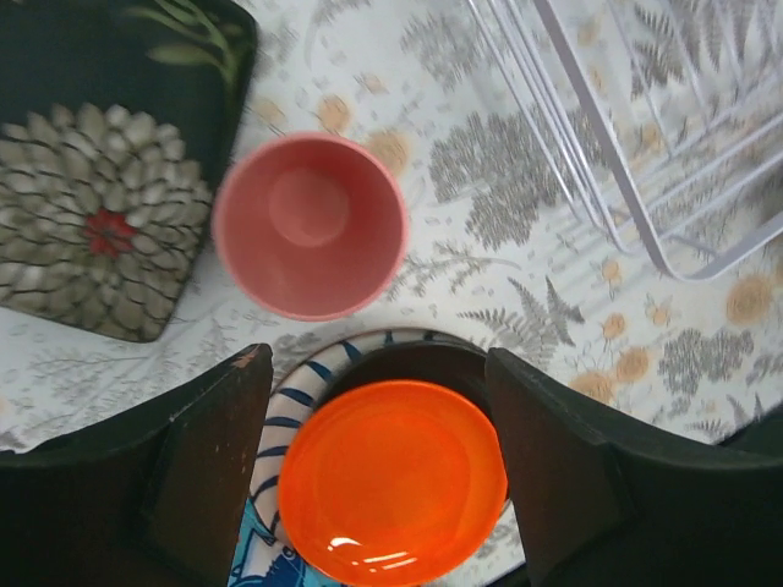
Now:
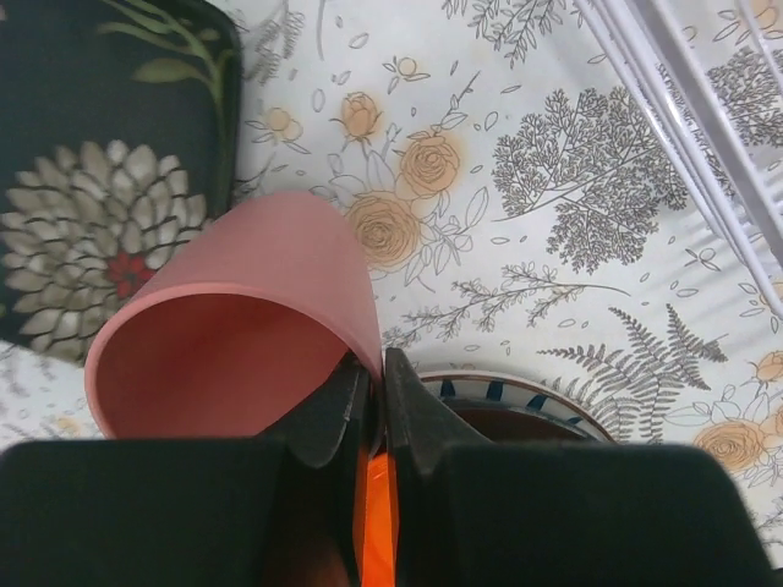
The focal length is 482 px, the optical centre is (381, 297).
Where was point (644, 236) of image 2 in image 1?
[530, 224]
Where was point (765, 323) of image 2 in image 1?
[606, 292]
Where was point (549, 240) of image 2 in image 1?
[467, 222]
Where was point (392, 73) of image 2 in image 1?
[360, 85]
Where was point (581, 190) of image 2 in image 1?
[489, 186]
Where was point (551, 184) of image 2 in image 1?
[468, 179]
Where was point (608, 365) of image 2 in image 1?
[507, 325]
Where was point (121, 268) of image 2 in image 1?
[98, 225]
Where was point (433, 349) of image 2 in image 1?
[377, 311]
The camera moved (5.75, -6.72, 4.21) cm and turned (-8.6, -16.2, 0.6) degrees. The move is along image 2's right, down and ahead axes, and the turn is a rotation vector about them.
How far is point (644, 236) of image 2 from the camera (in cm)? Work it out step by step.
In image 1: (530, 224)
Lens distortion: small
Without the rotation = (530, 224) rotated by (8.6, 16.2, -0.6) degrees = (707, 128)
Disparity in y = 128 - 236 = -108 px
Pixels from centre = 128 - 297 = -169 px
Depth = (focal length × move down - pixels from centre × move ahead) / disparity = (482 × (-6.72) - (-169) × 4.21) / (-108) = (-3239.04 - (-711.49)) / (-108) = -2527.55 / (-108) = 23.4 cm
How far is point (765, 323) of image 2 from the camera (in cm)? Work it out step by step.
In image 1: (606, 292)
Lens distortion: small
Without the rotation = (606, 292) rotated by (8.6, 16.2, -0.6) degrees = (808, 206)
Disparity in y = 206 - 323 = -117 px
Pixels from centre = 206 - 297 = -91 px
Depth = (focal length × move down - pixels from centre × move ahead) / disparity = (482 × (-6.72) - (-91) × 4.21) / (-117) = (-3239.04 - (-383.11)) / (-117) = -2855.93 / (-117) = 24.4 cm
